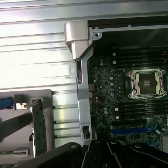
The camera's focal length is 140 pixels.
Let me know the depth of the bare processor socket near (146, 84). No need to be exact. About 34 cm.
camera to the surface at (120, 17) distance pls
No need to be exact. About 37 cm.
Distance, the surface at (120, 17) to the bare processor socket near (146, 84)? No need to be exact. About 19 cm.
